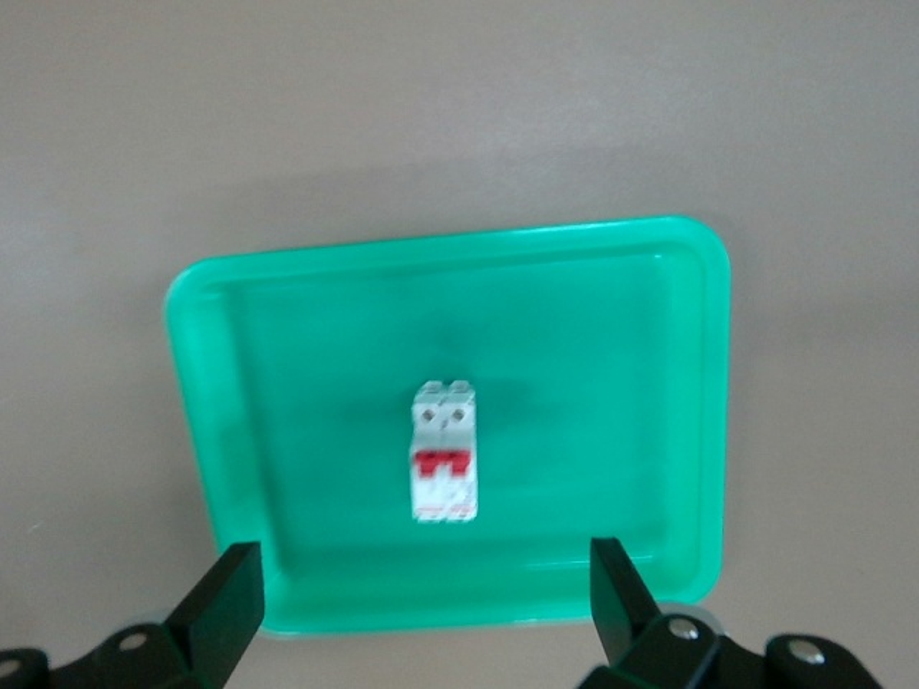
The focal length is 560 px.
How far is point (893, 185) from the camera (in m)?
0.327
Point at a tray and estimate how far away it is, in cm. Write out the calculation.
Location: (603, 404)
Endpoints: (196, 455), (726, 409)
Span in pixels = √((726 - 196)² + (455 - 409)²) = 532 px
Actual span ≈ 33.6 cm
Depth = focal length · actual span / span in pixels = 560 · 33.6 / 532 = 35.4 cm
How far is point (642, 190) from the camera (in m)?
0.331
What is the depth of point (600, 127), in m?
0.323
